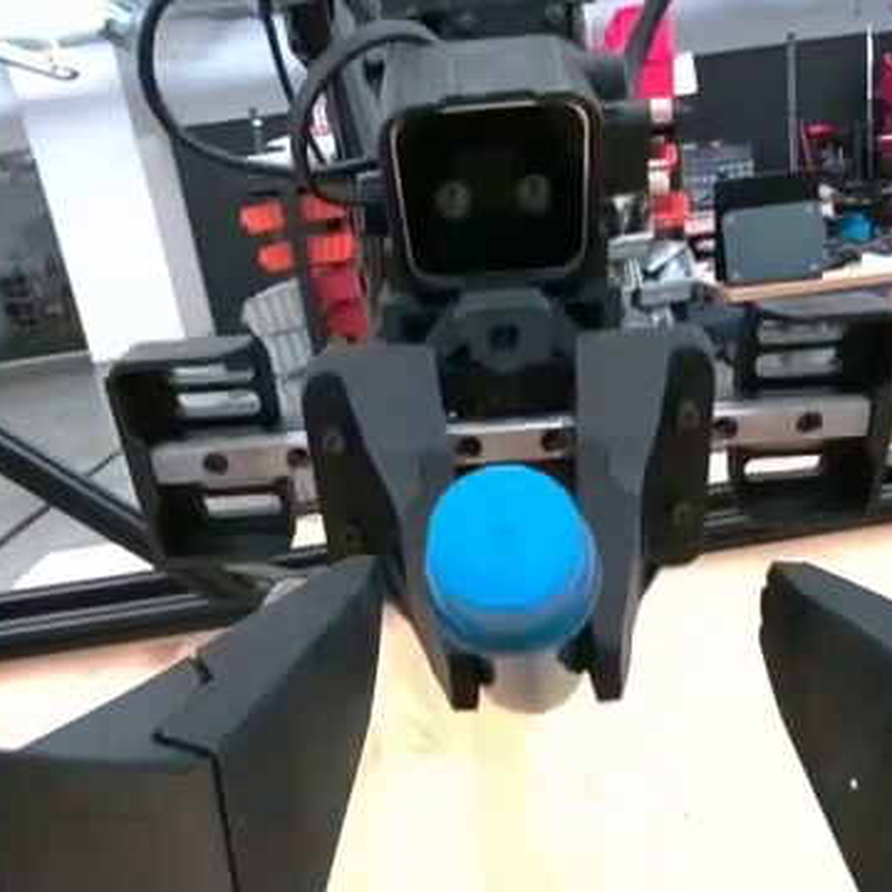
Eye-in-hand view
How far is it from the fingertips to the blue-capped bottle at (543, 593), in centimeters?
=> 2.5 centimeters
